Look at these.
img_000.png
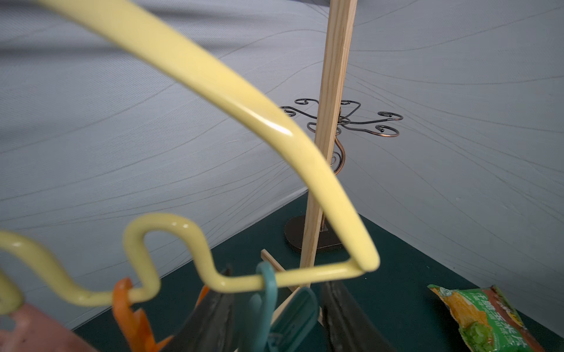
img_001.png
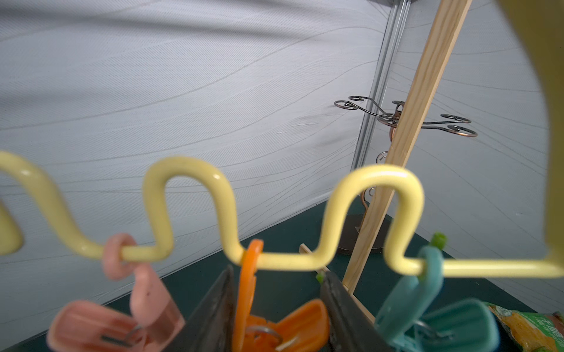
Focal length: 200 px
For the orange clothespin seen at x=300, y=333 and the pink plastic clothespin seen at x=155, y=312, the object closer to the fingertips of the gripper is the orange clothespin.
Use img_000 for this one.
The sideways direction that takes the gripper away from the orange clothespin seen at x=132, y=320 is right.
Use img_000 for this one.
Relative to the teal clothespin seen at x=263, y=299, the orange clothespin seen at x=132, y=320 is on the left in the image.
